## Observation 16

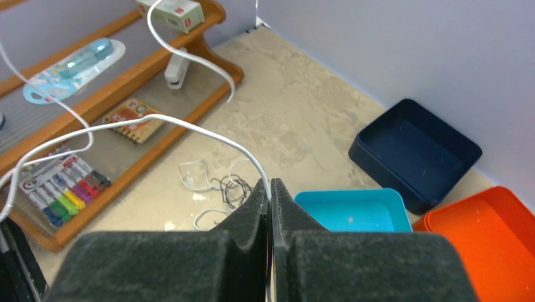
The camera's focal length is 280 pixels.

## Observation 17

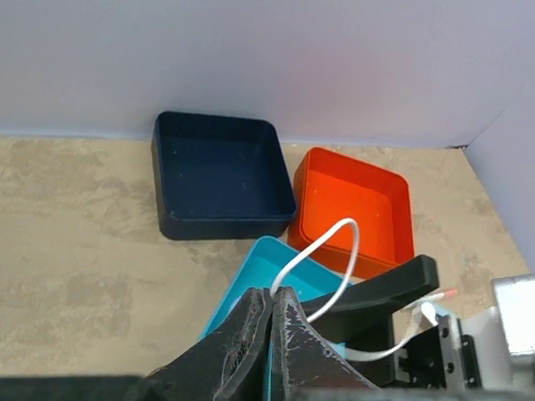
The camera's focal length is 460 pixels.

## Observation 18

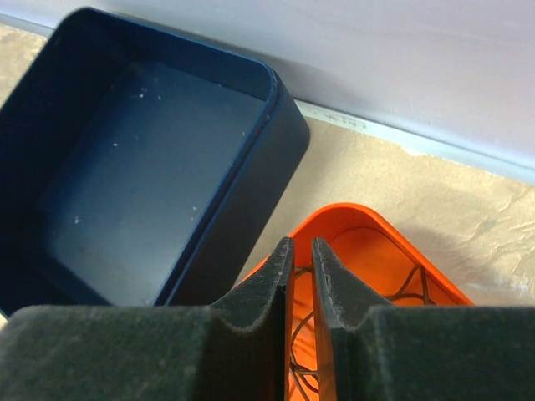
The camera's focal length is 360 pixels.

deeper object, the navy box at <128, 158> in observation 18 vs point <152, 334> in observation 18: the navy box at <128, 158> in observation 18
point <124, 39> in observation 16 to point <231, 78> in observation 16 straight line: 22.2 cm
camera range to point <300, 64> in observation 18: 20.6 cm
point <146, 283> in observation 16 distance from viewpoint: 3.0 cm
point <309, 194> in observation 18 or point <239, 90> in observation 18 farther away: point <239, 90> in observation 18
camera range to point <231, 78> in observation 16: 62.7 cm
